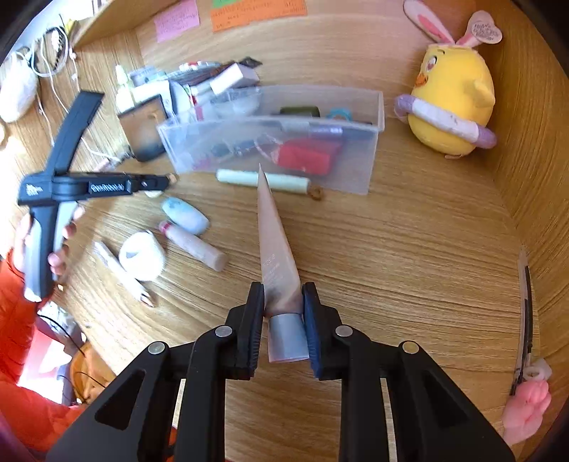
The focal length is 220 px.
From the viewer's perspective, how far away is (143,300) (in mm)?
148

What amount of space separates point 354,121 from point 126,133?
39.3 cm

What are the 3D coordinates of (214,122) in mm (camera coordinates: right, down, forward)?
(-68, -117, 196)

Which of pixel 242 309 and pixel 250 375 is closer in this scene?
pixel 250 375

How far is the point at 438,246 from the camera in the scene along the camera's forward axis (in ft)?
0.495

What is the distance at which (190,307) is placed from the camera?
0.147m

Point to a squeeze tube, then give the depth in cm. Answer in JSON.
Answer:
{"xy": [275, 255], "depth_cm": 13.5}

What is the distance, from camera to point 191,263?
0.175 meters

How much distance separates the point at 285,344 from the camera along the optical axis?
0.301 ft

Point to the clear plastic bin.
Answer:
(372,155)

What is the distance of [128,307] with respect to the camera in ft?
0.491

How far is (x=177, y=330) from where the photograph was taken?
0.135m

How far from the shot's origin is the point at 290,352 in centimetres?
8.9

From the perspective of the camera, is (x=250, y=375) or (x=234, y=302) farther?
(x=234, y=302)

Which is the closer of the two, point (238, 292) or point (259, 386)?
point (259, 386)

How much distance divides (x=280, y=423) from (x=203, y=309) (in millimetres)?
94

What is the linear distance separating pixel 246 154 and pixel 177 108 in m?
0.262

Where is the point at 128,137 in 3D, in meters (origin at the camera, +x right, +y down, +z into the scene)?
(-0.279, -0.183, 0.303)

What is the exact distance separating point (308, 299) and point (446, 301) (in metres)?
0.109
